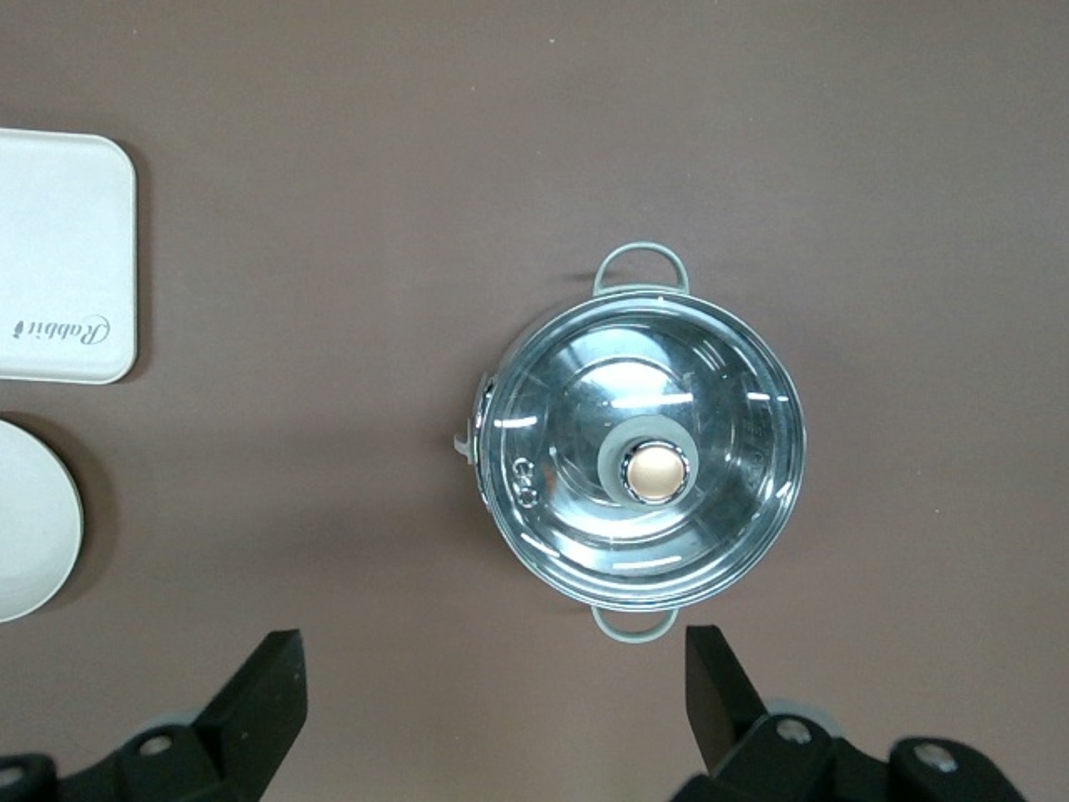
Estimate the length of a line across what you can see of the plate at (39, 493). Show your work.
True span: about 15.3 cm
Opposite edges: (41, 443), (41, 605)
Apparent span = 605 - 443 = 162 px
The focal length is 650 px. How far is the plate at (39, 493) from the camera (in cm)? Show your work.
Depth = focal length * true span / apparent span = 650 * 15.3 / 162 = 61.4 cm
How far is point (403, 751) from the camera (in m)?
0.64
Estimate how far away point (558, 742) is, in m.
0.63
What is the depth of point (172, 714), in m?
0.63
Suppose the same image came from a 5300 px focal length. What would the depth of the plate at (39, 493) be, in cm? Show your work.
Depth = focal length * true span / apparent span = 5300 * 15.3 / 162 = 500.6 cm
